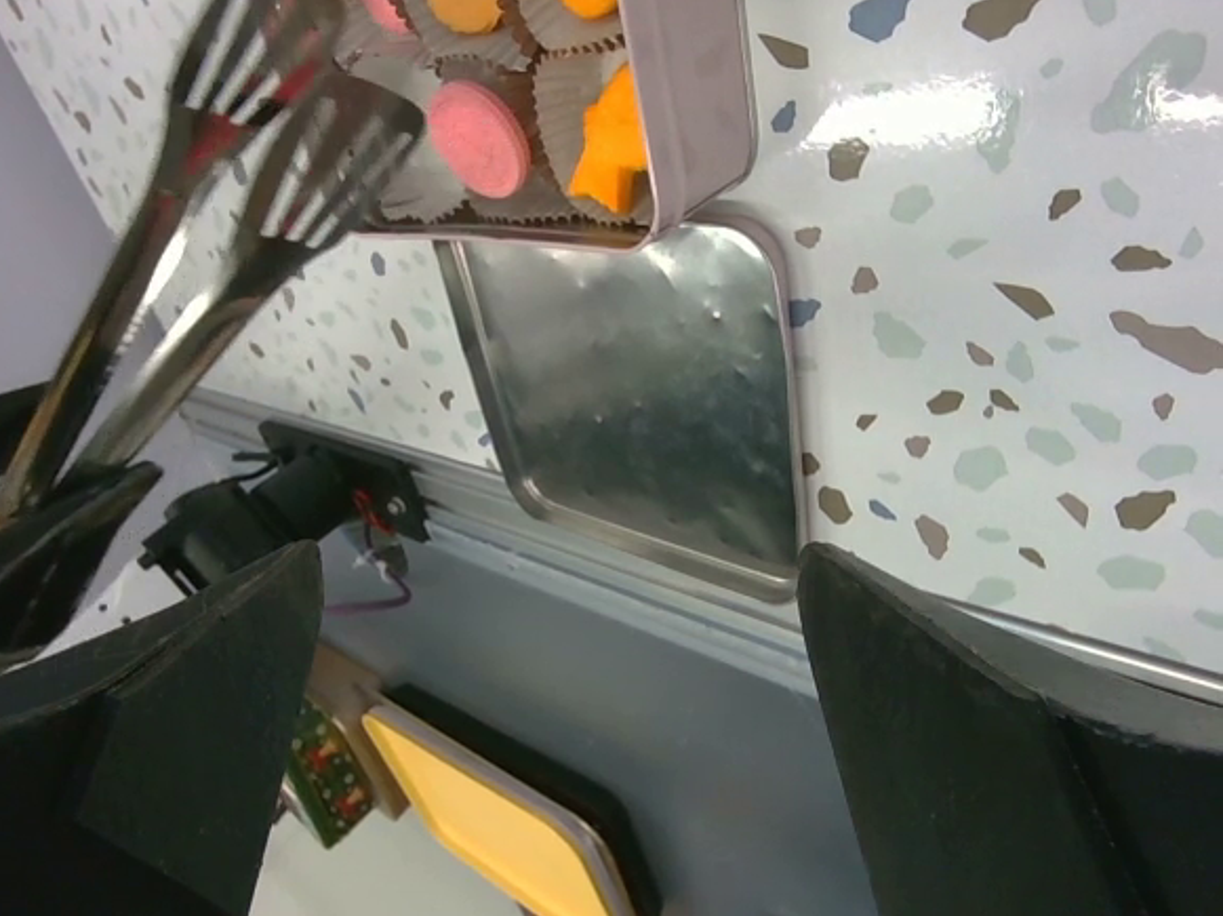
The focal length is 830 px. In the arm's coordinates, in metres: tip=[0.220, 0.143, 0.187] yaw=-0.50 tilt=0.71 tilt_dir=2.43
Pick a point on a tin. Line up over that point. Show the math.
Tin: at (708, 66)
Where the gripper would land: (939, 210)
Error right in the picture ≈ -0.071 m
Error up in the picture ≈ 0.033 m
Picture right, in the arm's axes = (cos(yaw), sin(yaw)) = (cos(-0.50), sin(-0.50)) = (0.878, -0.479)
Picture up, in the arm's axes = (-sin(yaw), cos(yaw)) = (0.479, 0.878)
Move = error right × picture right + error up × picture up = -0.071 × (0.878, -0.479) + 0.033 × (0.479, 0.878) = (-0.047, 0.063) m
New position = tip + move = (0.220, 0.143) + (-0.047, 0.063) = (0.173, 0.206) m
Distance to move = √((-0.047)² + 0.063²) = 0.079 m
Lined up before moving (within 0.02 m)? 0.079 ≥ 0.02, so no
